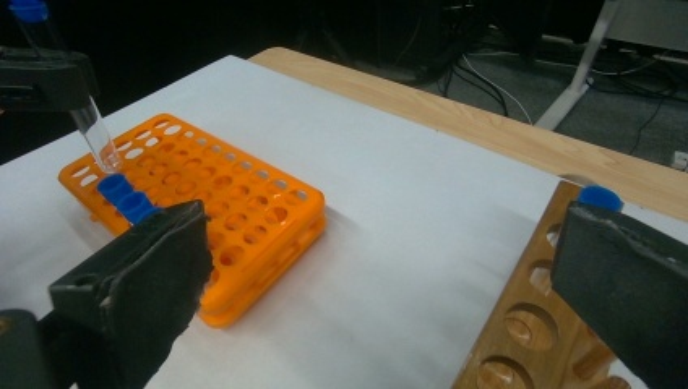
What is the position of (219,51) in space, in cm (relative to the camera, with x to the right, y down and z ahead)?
(-44.0, -51.0, 125.2)

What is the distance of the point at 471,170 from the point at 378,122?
0.13m

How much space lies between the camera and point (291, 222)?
26.3 cm

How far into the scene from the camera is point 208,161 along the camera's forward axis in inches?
12.80

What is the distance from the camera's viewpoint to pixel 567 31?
1.80 meters

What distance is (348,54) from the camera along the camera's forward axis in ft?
5.22

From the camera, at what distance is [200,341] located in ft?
0.84

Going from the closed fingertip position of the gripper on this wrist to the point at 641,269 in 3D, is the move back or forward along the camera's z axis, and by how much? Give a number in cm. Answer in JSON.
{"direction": "back", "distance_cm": 5.1}

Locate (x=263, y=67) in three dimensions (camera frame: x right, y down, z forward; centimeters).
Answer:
(-13.7, -21.8, 60.6)

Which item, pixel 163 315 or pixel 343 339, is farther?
pixel 343 339

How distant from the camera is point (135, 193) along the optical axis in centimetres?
20.3

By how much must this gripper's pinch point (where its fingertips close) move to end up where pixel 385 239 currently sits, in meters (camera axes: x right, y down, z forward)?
(0.027, 0.033, 0.194)

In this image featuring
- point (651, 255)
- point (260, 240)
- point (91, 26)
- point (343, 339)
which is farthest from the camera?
point (91, 26)

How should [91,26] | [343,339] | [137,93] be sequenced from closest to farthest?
[343,339] < [91,26] < [137,93]

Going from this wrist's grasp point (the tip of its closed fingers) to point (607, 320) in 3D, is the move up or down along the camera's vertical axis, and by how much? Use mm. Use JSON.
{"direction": "down", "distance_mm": 18}

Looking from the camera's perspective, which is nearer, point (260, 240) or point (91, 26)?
point (260, 240)

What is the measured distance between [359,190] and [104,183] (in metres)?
0.21

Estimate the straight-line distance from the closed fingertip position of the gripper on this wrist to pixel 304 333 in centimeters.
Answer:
17.4

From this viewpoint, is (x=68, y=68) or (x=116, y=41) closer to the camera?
(x=68, y=68)

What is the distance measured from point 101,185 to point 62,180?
0.550 feet

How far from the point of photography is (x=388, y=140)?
401 millimetres

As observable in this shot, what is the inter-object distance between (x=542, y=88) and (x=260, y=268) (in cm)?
172.6

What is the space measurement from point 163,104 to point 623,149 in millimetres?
1463

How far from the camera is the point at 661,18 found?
1.20 metres

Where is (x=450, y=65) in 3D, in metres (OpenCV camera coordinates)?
(0.530, -0.637, 1.745)

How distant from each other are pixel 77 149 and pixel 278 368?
1.314 feet

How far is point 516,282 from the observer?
6.89 inches
